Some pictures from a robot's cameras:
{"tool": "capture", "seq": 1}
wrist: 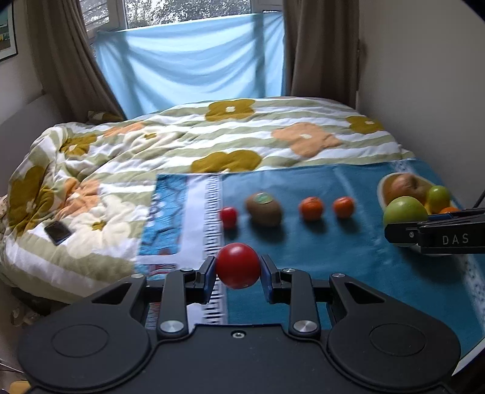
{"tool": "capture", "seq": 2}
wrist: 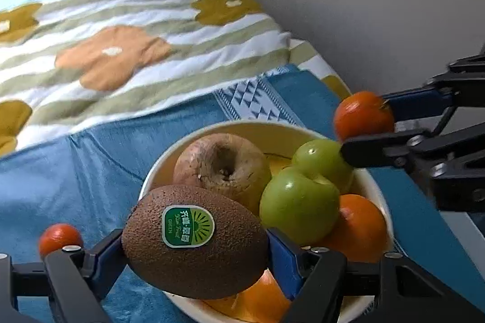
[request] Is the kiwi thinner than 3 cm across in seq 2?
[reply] No.
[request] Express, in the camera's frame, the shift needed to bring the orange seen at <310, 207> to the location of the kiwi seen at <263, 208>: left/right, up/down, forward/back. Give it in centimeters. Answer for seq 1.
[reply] 7.4 to the left, 0.2 down, 0.6 back
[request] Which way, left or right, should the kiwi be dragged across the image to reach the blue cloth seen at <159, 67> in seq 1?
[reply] left
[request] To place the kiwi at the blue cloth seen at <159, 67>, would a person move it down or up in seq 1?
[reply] up
